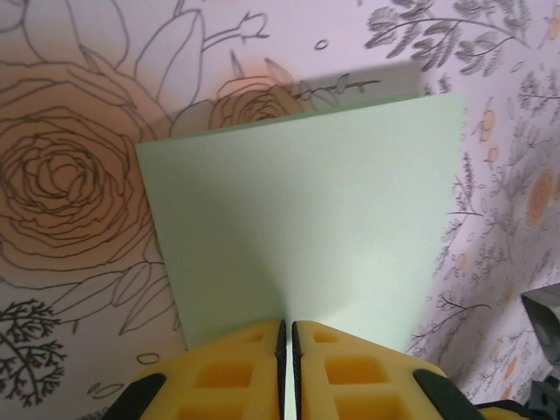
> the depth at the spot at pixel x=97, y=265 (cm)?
6.9 centimeters
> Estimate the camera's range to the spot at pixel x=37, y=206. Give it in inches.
2.4 inches
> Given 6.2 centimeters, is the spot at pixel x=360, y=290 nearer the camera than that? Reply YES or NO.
NO
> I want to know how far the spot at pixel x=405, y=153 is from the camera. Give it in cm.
10.3 centimeters
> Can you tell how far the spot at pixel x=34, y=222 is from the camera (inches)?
2.4 inches
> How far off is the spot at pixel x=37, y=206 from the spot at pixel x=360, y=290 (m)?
0.087 meters
